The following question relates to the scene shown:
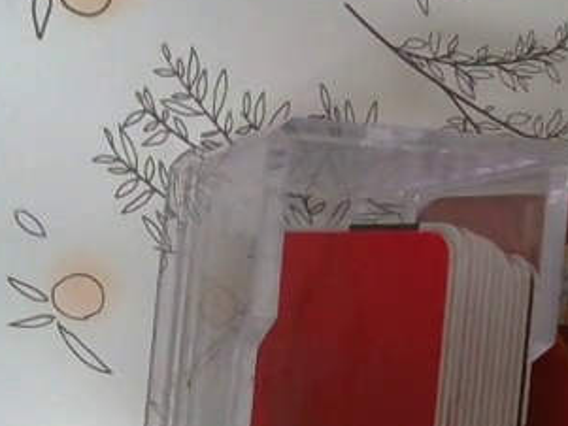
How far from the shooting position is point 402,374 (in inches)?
3.23

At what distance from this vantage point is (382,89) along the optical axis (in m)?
0.136

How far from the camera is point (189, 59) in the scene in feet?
0.447

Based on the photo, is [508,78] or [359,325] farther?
[508,78]

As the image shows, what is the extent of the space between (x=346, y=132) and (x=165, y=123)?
31 mm

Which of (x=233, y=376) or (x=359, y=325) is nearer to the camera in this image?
(x=359, y=325)

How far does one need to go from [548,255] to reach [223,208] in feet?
0.199

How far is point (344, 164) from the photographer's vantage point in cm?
13.5

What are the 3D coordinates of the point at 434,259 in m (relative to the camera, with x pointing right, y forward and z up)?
(0.017, 0.081, -0.005)

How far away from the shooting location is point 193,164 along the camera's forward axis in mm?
134

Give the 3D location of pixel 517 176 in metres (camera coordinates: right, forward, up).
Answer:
(0.043, 0.133, 0.007)

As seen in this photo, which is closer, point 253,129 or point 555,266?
point 555,266

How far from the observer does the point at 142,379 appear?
0.428ft

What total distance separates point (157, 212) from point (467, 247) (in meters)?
0.068

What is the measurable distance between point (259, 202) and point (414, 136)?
0.030 meters

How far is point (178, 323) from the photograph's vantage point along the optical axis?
0.132 metres

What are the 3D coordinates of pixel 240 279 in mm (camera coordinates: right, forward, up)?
(-7, 132, -12)

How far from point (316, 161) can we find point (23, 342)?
59 millimetres

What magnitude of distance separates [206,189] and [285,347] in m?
0.043

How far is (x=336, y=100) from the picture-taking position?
136 millimetres

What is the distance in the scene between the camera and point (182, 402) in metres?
0.130
